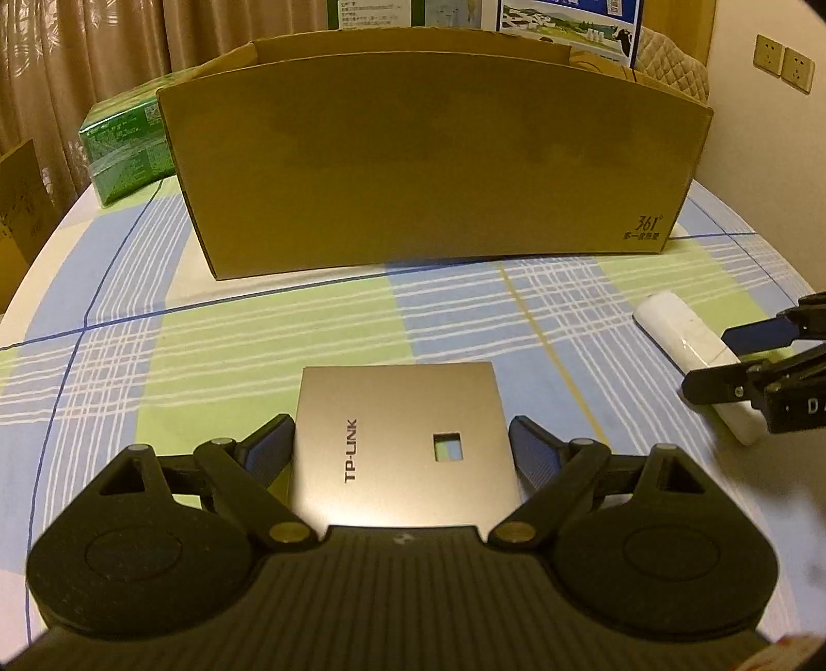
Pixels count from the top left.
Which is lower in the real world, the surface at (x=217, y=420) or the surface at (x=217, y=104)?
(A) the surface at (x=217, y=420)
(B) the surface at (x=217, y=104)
(A) the surface at (x=217, y=420)
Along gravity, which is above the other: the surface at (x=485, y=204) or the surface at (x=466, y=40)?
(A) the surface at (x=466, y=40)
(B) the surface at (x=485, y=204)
(A) the surface at (x=466, y=40)
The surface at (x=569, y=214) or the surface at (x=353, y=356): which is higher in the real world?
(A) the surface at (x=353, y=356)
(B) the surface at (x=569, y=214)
(B) the surface at (x=569, y=214)
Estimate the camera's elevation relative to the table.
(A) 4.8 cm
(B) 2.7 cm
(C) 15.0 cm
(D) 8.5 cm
(C) 15.0 cm
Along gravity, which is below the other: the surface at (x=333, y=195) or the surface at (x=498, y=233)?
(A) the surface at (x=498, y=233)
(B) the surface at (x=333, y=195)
(A) the surface at (x=498, y=233)
